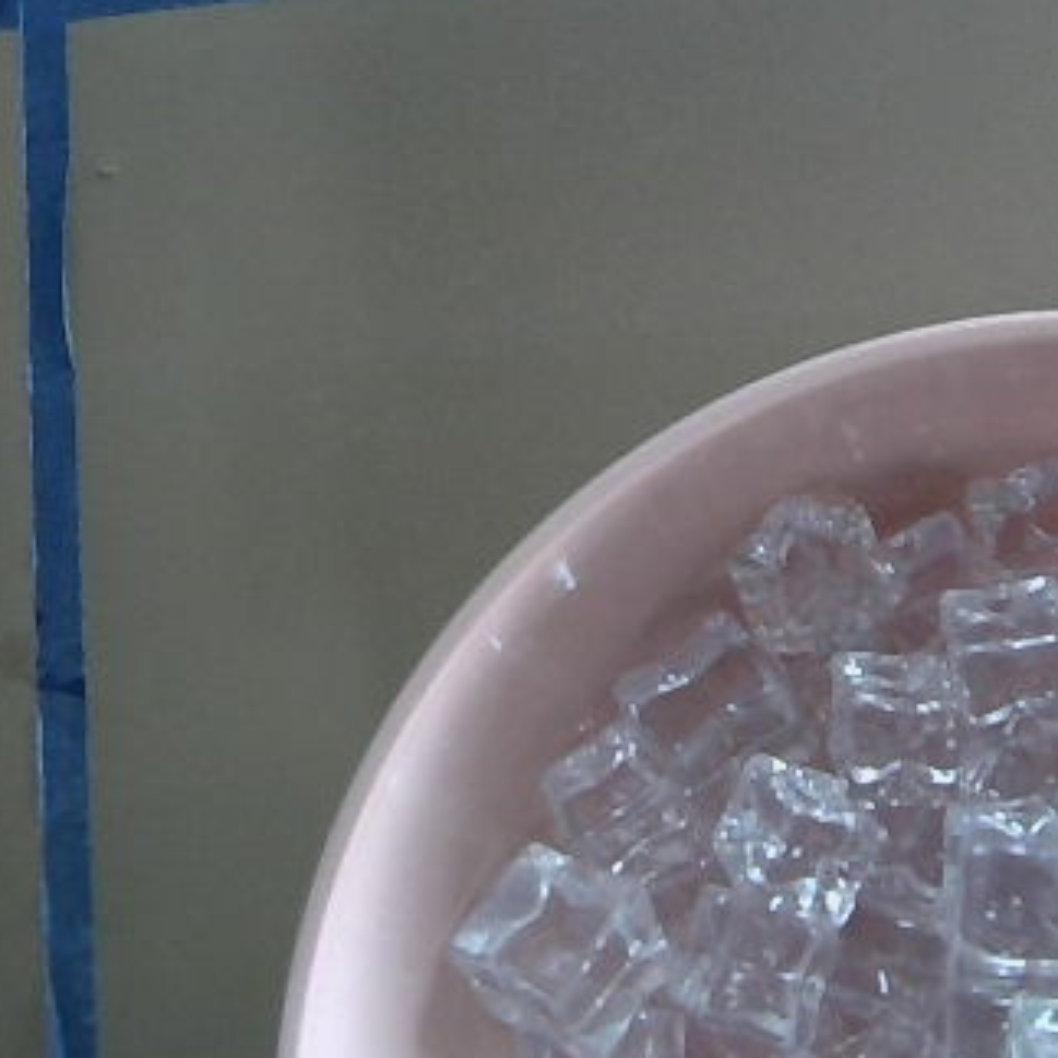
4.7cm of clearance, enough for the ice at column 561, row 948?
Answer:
Yes
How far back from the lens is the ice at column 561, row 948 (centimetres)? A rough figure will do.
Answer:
Roughly 24cm
